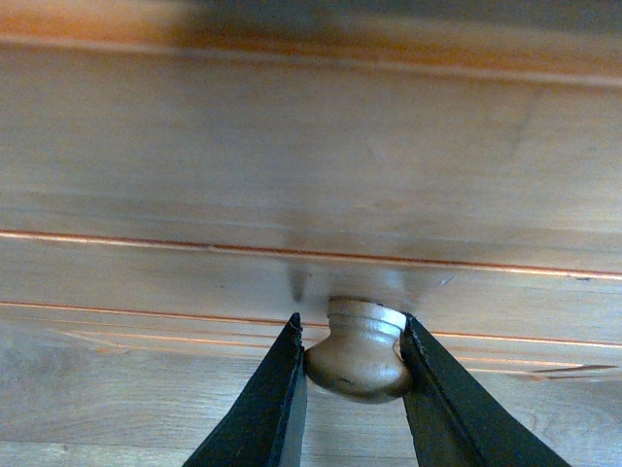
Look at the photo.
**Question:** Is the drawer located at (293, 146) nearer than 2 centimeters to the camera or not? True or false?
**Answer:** False

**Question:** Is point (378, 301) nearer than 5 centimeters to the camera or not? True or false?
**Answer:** False

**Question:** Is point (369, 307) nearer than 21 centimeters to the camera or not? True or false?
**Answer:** True

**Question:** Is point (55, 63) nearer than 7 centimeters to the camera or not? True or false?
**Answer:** True

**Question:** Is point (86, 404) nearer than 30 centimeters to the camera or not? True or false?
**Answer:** False

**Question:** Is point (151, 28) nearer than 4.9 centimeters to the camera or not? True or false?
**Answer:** True

